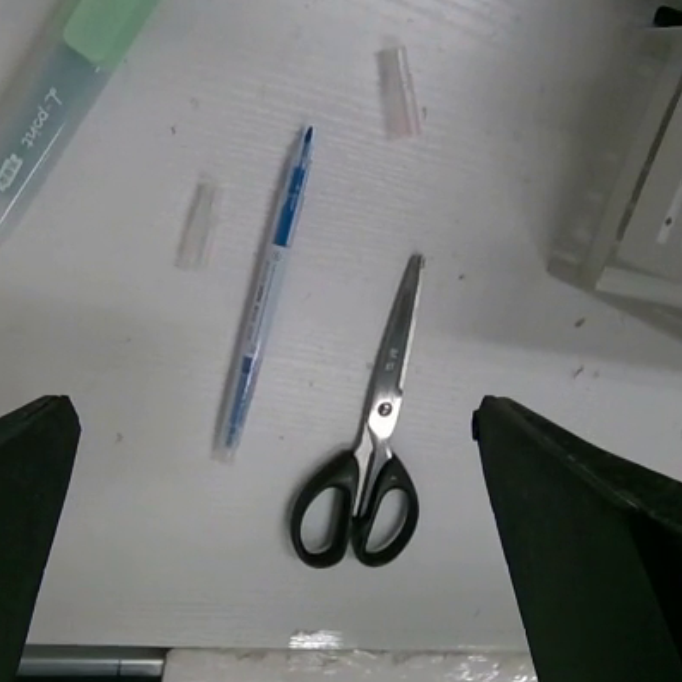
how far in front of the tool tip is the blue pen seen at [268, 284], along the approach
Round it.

11 cm

